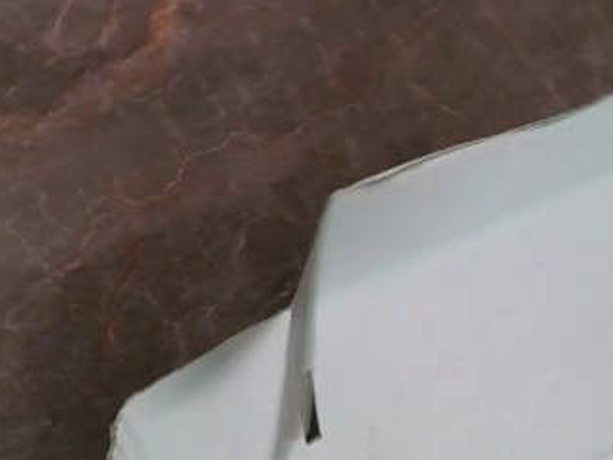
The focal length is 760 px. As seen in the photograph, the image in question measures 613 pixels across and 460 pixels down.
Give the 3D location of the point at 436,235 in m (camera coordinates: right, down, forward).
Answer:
(0.030, 0.002, 0.183)

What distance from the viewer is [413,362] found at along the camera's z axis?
0.649 ft

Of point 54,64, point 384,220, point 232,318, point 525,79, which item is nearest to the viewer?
point 384,220

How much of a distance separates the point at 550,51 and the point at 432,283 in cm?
13.9

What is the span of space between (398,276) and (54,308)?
82 mm

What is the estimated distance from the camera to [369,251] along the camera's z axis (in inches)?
6.61

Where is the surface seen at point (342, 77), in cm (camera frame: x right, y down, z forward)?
(1.0, -4.6, 23.4)

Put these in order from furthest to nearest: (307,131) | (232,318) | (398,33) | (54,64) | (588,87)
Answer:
(588,87) > (398,33) > (307,131) > (232,318) > (54,64)

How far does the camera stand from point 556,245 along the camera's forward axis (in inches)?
8.55

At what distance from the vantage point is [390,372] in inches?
7.62

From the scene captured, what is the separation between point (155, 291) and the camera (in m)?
0.19

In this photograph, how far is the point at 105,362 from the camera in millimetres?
181

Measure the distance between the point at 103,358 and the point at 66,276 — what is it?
22 mm

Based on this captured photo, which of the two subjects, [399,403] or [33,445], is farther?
[399,403]

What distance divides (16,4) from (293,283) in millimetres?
104

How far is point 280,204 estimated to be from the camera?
216mm

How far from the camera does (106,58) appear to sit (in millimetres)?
190

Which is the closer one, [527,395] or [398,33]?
[527,395]

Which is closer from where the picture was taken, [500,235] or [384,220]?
[384,220]

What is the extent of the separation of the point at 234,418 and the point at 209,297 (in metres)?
0.04

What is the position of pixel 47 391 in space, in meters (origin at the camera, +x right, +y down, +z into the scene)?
(-0.061, 0.038, 0.172)

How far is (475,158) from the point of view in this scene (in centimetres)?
16.1

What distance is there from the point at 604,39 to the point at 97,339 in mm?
235
